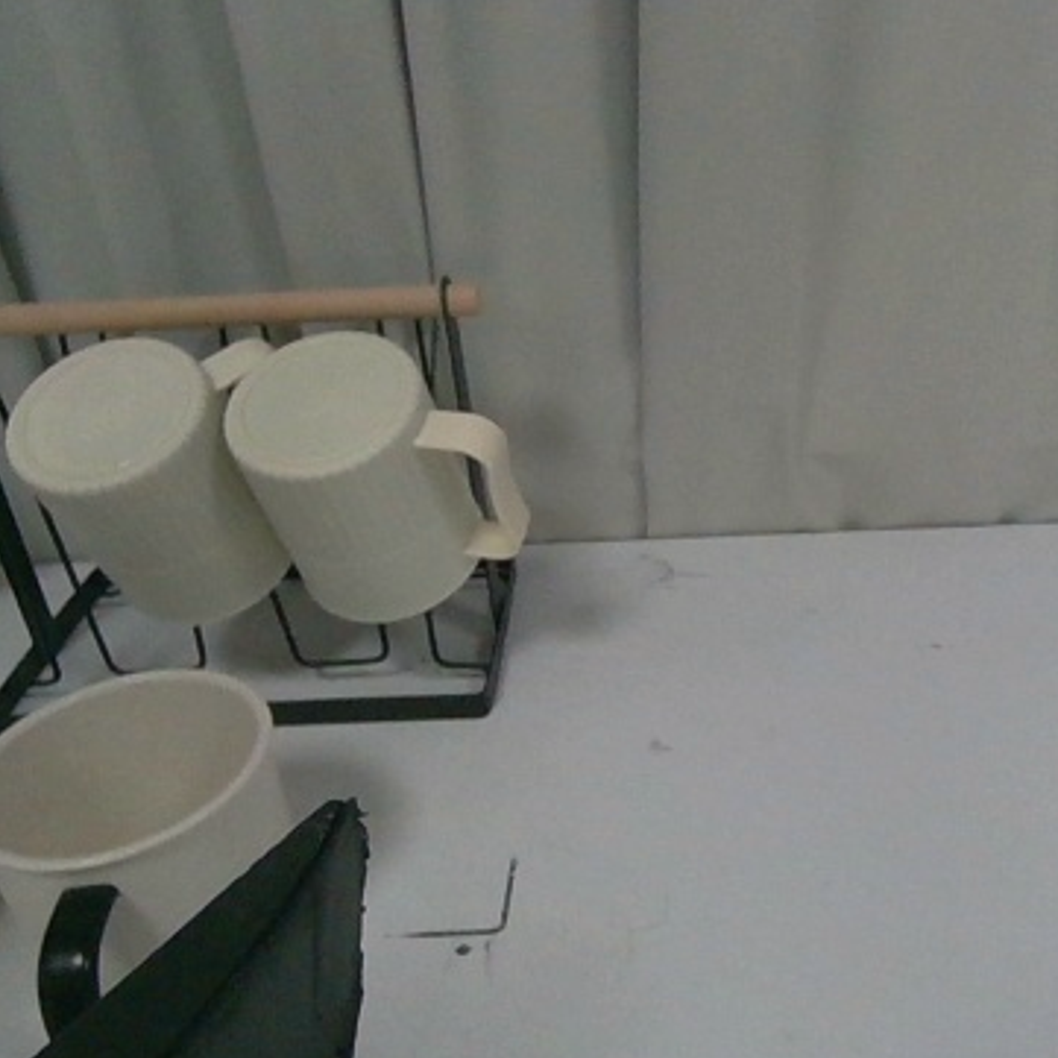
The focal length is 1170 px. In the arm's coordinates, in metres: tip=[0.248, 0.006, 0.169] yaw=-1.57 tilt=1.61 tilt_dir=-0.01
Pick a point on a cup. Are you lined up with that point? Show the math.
Cup: pixel (350, 458)
Going straight down, the gripper lands: below the image
Error right in the image: about -0.137 m
Error up in the image: about 0.309 m
Image right, in the arm's axes = (cos(yaw), sin(yaw)) = (cos(-1.57), sin(-1.57)) = (0.001, -1.000)
Image up, in the arm's axes = (-sin(yaw), cos(yaw)) = (1.000, 0.001)
Move = error right * image right + error up * image up = -0.137 * (0.001, -1.000) + 0.309 * (1.000, 0.001) = (0.309, 0.137) m
Goal = tip + move = (0.248, 0.006) + (0.309, 0.137) = (0.557, 0.143) m
Length of the move = sqrt(0.309^2 + 0.137^2) = 0.338 m
Lined up (within 0.02 m)? 0.338 >= 0.02, so no
